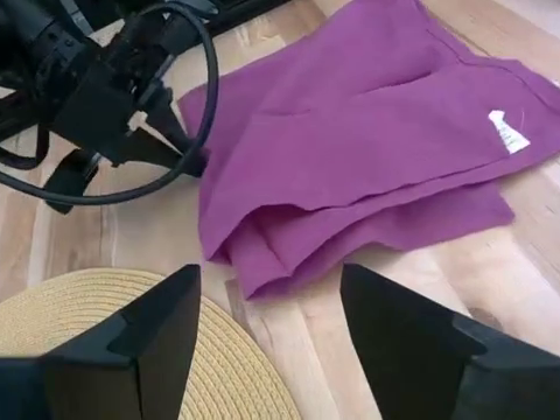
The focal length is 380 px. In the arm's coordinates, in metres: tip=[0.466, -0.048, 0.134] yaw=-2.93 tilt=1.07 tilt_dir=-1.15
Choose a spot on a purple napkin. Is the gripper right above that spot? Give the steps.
Purple napkin: pixel (361, 147)
Going straight down, the gripper lands at: (334, 386)
Gap right in the image ≈ 0.048 m
Gap up in the image ≈ 0.161 m
Image right, in the arm's axes = (cos(yaw), sin(yaw)) = (cos(-2.93), sin(-2.93)) = (-0.978, -0.210)
Image up, in the arm's axes = (-sin(yaw), cos(yaw)) = (0.210, -0.978)
Move = gap right · image right + gap up · image up = 0.048 · (-0.978, -0.210) + 0.161 · (0.210, -0.978) = (-0.013, -0.168) m
Goal = tip + move = (0.466, -0.048) + (-0.013, -0.168) = (0.453, -0.216) m
Distance to move = √((-0.013)² + (-0.168)²) = 0.169 m
Lined up (within 0.02 m)? 0.169 ≥ 0.02, so no
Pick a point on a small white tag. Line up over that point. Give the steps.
Small white tag: pixel (516, 141)
Going straight down, the gripper lands at: (334, 386)
Gap right in the image ≈ 0.143 m
Gap up in the image ≈ 0.139 m
Image right, in the arm's axes = (cos(yaw), sin(yaw)) = (cos(-2.93), sin(-2.93)) = (-0.978, -0.210)
Image up, in the arm's axes = (-sin(yaw), cos(yaw)) = (0.210, -0.978)
Move = gap right · image right + gap up · image up = 0.143 · (-0.978, -0.210) + 0.139 · (0.210, -0.978) = (-0.111, -0.166) m
Goal = tip + move = (0.466, -0.048) + (-0.111, -0.166) = (0.355, -0.214) m
Distance to move = √((-0.111)² + (-0.166)²) = 0.200 m
Lined up before the move (within 0.02 m)? 0.200 ≥ 0.02, so no
